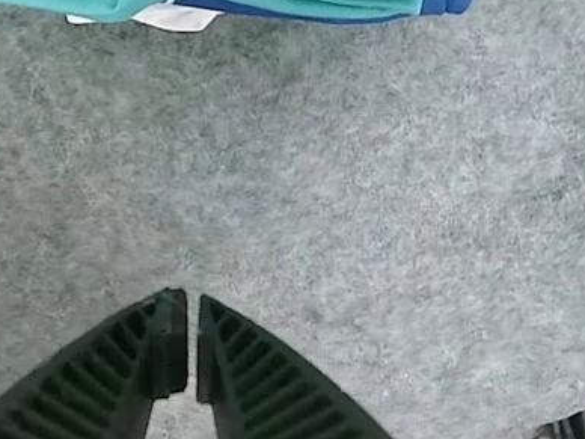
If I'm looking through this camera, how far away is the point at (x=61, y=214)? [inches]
9.7 in
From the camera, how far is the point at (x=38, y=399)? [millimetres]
96 mm
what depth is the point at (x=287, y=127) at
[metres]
0.258 m
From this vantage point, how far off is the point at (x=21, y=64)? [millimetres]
232 mm
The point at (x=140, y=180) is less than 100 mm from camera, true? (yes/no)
No
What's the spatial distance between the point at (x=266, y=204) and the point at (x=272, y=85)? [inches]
1.8 in
